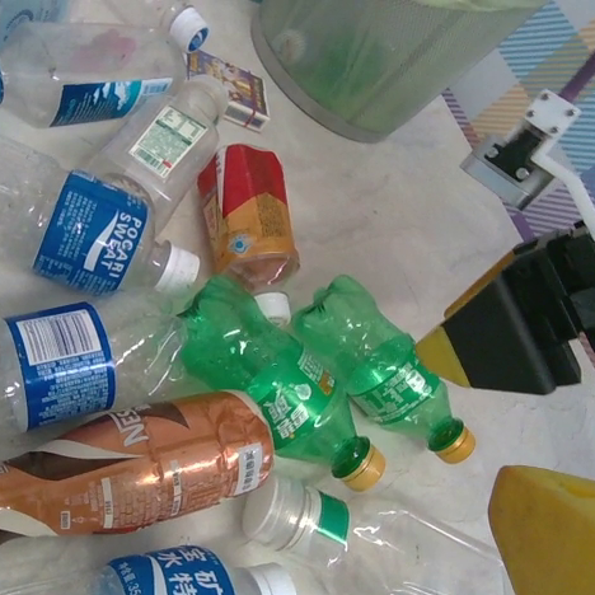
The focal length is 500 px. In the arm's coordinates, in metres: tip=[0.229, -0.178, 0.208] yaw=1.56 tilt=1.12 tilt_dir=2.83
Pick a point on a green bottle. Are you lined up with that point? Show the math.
Green bottle: at (365, 350)
Spot straight below the gripper: (26, 577)
Offset right in the image ~ 0.180 m
Offset up in the image ~ 0.140 m
Image right, in the arm's axes = (cos(yaw), sin(yaw)) = (cos(1.56), sin(1.56)) = (0.011, 1.000)
Image up, in the arm's axes = (-sin(yaw), cos(yaw)) = (-1.000, 0.011)
Move = offset right * image right + offset up * image up = 0.180 * (0.011, 1.000) + 0.140 * (-1.000, 0.011) = (-0.138, 0.182) m
New position = tip + move = (0.229, -0.178) + (-0.138, 0.182) = (0.091, 0.004) m
Distance to move = sqrt((-0.138)**2 + 0.182**2) = 0.228 m
Lined up (within 0.02 m)? 0.228 >= 0.02, so no
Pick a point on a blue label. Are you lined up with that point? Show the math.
Blue label: at (92, 240)
Spot straight below the gripper: (26, 577)
Offset right in the image ~ -0.013 m (measured parallel to the ground, though from here the point appears right of the landing spot)
Offset up in the image ~ 0.151 m
Image right, in the arm's axes = (cos(yaw), sin(yaw)) = (cos(1.56), sin(1.56)) = (0.011, 1.000)
Image up, in the arm's axes = (-sin(yaw), cos(yaw)) = (-1.000, 0.011)
Move = offset right * image right + offset up * image up = -0.013 * (0.011, 1.000) + 0.151 * (-1.000, 0.011) = (-0.151, -0.011) m
New position = tip + move = (0.229, -0.178) + (-0.151, -0.011) = (0.078, -0.189) m
Distance to move = sqrt((-0.151)**2 + (-0.011)**2) = 0.151 m
Lined up (within 0.02 m)? 0.151 >= 0.02, so no
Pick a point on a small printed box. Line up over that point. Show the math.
Small printed box: at (247, 111)
Spot straight below the gripper: (26, 577)
Offset right in the image ~ 0.104 m
Offset up in the image ~ 0.375 m
Image right, in the arm's axes = (cos(yaw), sin(yaw)) = (cos(1.56), sin(1.56)) = (0.011, 1.000)
Image up, in the arm's axes = (-sin(yaw), cos(yaw)) = (-1.000, 0.011)
Move = offset right * image right + offset up * image up = 0.104 * (0.011, 1.000) + 0.375 * (-1.000, 0.011) = (-0.374, 0.108) m
New position = tip + move = (0.229, -0.178) + (-0.374, 0.108) = (-0.145, -0.070) m
Distance to move = sqrt((-0.374)**2 + 0.108**2) = 0.389 m
Lined up before moving (within 0.02 m)? 0.389 >= 0.02, so no
